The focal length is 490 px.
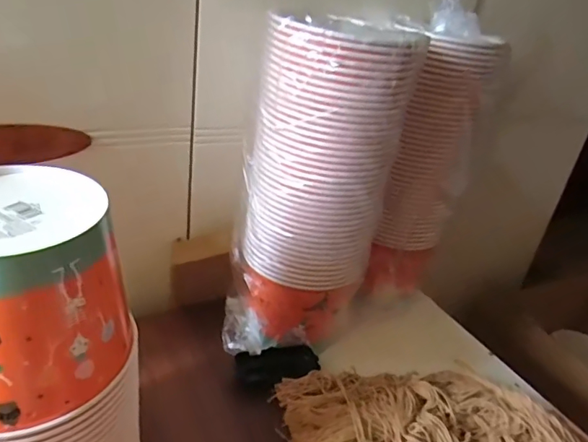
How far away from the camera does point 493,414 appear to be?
1.936ft

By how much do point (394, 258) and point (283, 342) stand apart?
0.686 ft

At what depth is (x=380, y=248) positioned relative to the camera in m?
0.72

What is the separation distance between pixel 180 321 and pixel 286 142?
34.6 centimetres

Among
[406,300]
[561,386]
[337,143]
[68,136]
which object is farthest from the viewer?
[561,386]

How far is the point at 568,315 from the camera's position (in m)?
1.54

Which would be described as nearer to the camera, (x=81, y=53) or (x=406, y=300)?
(x=406, y=300)

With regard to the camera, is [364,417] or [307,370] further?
[307,370]

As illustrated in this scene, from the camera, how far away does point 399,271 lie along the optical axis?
2.490 feet

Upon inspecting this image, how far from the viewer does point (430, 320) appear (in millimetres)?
814

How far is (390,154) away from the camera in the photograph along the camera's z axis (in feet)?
1.84

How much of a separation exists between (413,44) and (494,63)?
0.17m

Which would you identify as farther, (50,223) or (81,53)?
(81,53)

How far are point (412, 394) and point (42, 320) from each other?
0.44 meters

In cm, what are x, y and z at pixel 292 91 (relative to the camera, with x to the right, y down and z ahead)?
(-0.1, -13.3, 50.0)

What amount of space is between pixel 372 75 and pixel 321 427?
15.16 inches

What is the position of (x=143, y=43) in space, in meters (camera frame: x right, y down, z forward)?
(-0.299, -0.353, 0.969)

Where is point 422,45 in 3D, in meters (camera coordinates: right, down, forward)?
(0.131, -0.179, 0.495)

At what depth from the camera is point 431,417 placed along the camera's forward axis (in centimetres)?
55.8

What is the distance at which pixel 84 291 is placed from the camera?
33.0cm

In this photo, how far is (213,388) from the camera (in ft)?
1.99

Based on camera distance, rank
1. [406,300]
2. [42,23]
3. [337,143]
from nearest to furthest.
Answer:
[337,143] < [406,300] < [42,23]

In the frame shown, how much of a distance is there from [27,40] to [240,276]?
2.198ft
